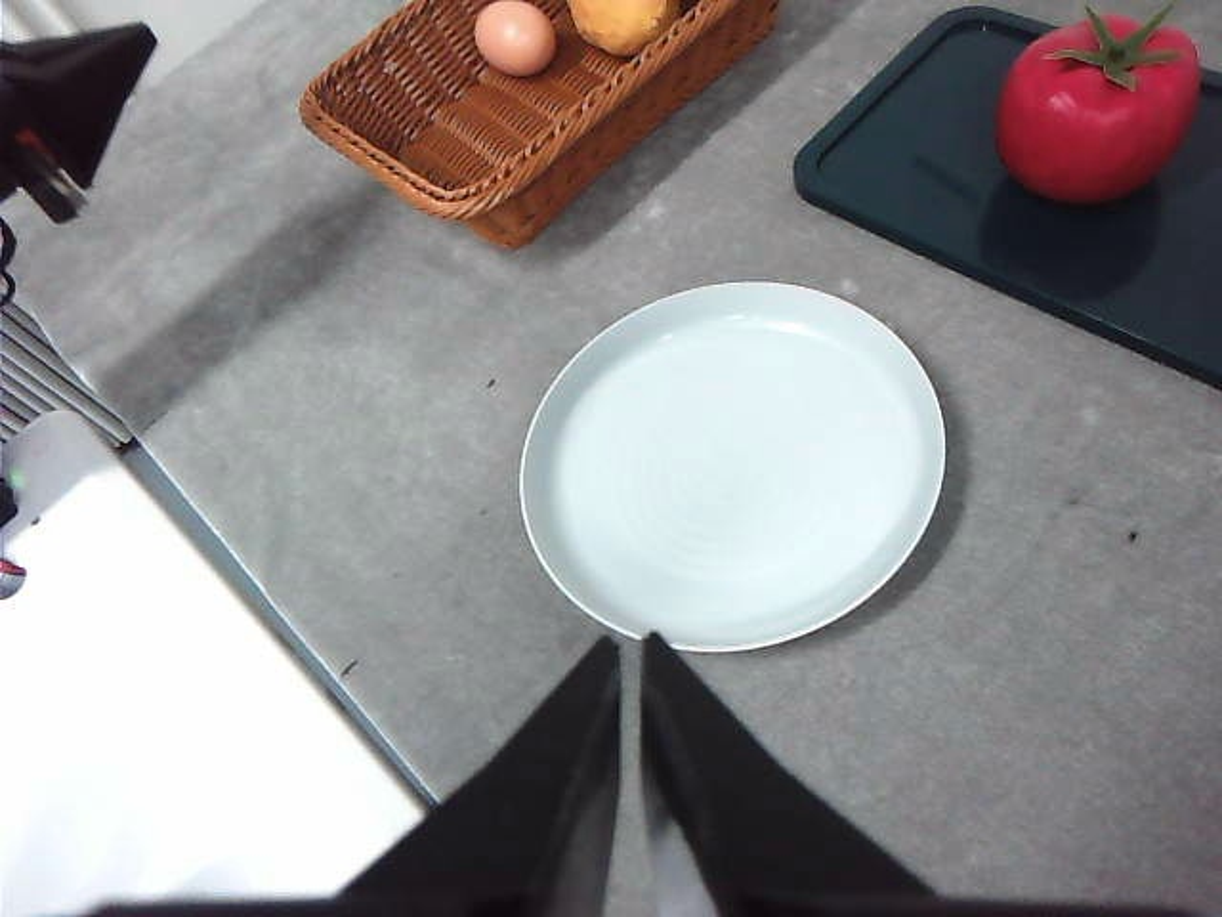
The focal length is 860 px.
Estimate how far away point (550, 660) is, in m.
0.367
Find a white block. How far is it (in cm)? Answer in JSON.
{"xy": [174, 746], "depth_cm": 39.3}
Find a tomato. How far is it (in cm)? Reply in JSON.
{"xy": [1096, 113], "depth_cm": 35.6}
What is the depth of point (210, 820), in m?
0.370
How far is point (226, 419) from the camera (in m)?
0.494
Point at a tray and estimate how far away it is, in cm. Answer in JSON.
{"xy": [955, 193], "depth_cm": 43.0}
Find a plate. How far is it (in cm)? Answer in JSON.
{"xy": [734, 463], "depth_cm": 38.7}
